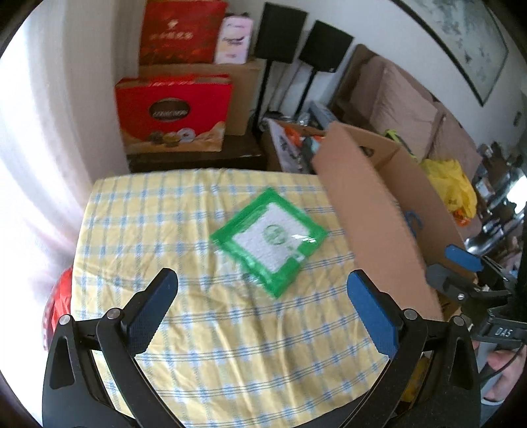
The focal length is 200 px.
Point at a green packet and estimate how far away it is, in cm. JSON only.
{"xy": [269, 236], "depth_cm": 27.3}
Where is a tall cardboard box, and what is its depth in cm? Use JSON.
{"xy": [244, 76], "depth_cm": 49.9}
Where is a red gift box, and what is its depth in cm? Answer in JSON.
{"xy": [180, 113], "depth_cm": 46.8}
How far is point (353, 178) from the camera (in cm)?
30.0
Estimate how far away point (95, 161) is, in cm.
29.2
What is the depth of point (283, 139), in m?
0.68
